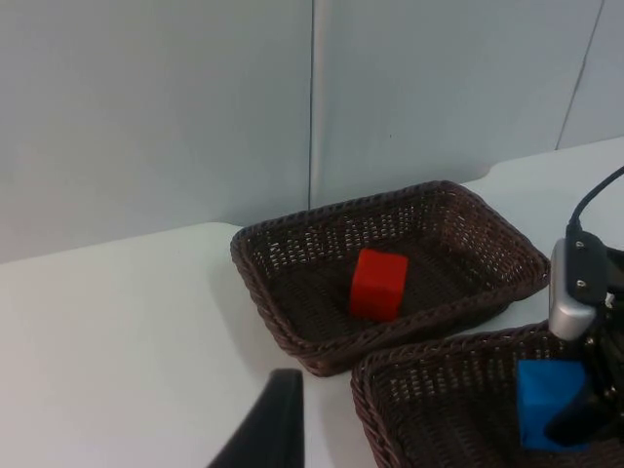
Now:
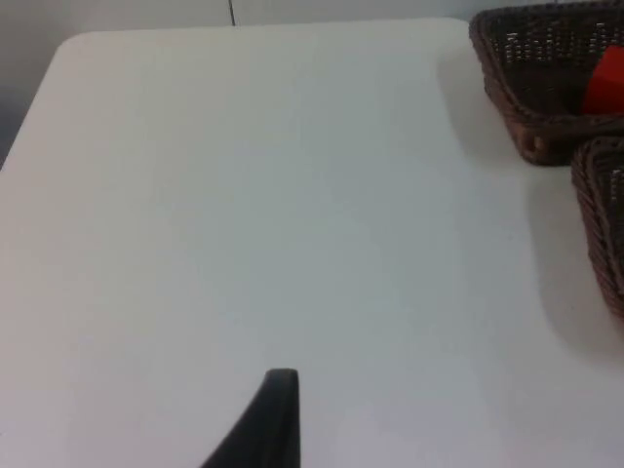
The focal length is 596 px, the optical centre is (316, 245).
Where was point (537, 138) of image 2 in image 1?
[317, 362]
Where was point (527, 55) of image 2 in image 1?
[292, 259]
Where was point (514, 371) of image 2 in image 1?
out of view
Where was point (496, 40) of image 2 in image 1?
[260, 253]
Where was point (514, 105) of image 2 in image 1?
[287, 336]
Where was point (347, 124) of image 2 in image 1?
[122, 370]
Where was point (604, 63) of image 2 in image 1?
[359, 270]
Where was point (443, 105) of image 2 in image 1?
[222, 324]
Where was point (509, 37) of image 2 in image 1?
[271, 248]
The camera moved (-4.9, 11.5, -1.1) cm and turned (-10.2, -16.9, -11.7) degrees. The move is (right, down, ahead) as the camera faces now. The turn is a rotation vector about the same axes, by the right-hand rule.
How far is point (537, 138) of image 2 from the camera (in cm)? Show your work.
In image 1: (317, 362)
Lens distortion: small
Corrected for the turn = (317, 362) rotated by (10.2, 16.9, 11.7) degrees = (482, 273)
Disparity in y = 273 - 138 = 135 px
Pixels from centre = 273 - 245 = 28 px
Depth = (focal length * move down - pixels from centre * move ahead) / disparity = (596 * 11.5 - 28 * (-1.1)) / 135 = (6854 - (-30.8)) / 135 = 6884.8 / 135 = 51.0 cm
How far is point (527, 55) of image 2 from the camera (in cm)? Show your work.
In image 1: (292, 259)
Lens distortion: small
Corrected for the turn = (292, 259) rotated by (10.2, 16.9, 11.7) degrees = (480, 164)
Disparity in y = 164 - 55 = 109 px
Pixels from centre = 164 - 245 = -81 px
Depth = (focal length * move down - pixels from centre * move ahead) / disparity = (596 * 11.5 - (-81) * (-1.1)) / 109 = (6854 - 89.1) / 109 = 6764.9 / 109 = 62.1 cm
